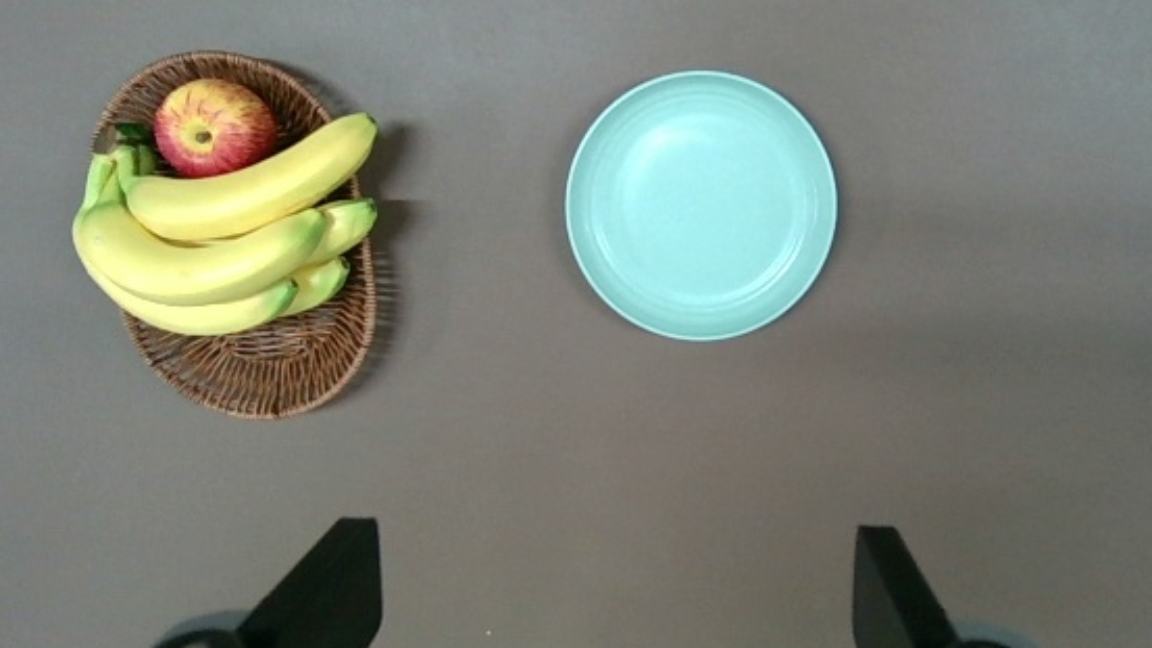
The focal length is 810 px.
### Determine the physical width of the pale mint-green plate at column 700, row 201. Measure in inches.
7.8 in

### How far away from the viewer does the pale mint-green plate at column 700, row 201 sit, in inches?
23.9 in

